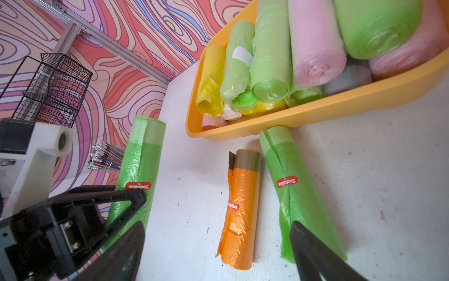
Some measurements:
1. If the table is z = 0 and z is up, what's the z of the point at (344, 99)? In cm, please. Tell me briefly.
The point at (344, 99) is 7.1 cm above the table.
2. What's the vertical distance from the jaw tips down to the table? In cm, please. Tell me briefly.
To bring its tips level with the table, the hand must descend 15.4 cm.
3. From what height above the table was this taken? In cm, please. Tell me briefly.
The lens's height over the table is 23.0 cm.
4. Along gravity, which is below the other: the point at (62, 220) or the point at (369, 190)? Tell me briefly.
Of the point at (62, 220) and the point at (369, 190), the point at (369, 190) is lower.
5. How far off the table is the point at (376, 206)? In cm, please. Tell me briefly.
The point at (376, 206) is 0.0 cm above the table.
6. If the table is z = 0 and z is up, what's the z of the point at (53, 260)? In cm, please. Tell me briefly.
Measured up from the table, the point at (53, 260) is at 21.3 cm.
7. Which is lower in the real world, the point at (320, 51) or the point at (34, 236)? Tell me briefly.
The one that's lower is the point at (320, 51).
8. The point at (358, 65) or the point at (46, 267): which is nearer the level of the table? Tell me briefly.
Of the point at (358, 65) and the point at (46, 267), the point at (358, 65) is lower.
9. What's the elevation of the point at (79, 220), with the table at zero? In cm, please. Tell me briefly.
Relative to the table, the height of the point at (79, 220) is 20.5 cm.
